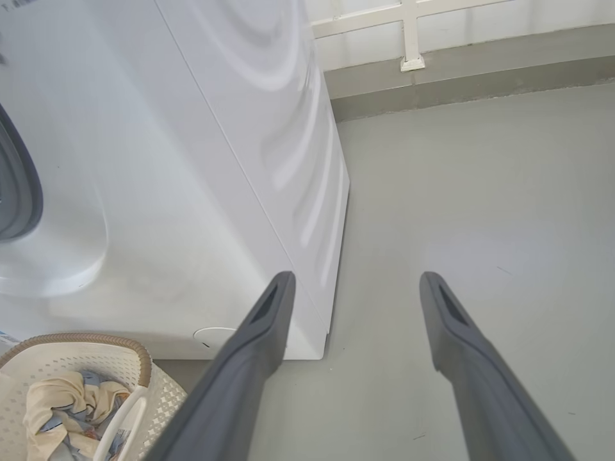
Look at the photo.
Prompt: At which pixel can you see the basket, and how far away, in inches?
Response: (x=65, y=340), 18 inches

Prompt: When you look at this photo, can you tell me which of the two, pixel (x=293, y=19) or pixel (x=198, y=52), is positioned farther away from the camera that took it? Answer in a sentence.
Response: That's pixel (x=293, y=19).

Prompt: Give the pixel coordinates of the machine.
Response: (x=193, y=192)

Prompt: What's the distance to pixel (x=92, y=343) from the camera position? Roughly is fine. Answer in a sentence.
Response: The camera is 18 inches from pixel (x=92, y=343).

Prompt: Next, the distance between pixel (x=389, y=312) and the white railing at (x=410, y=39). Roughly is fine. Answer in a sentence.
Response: They're about 29 inches apart.

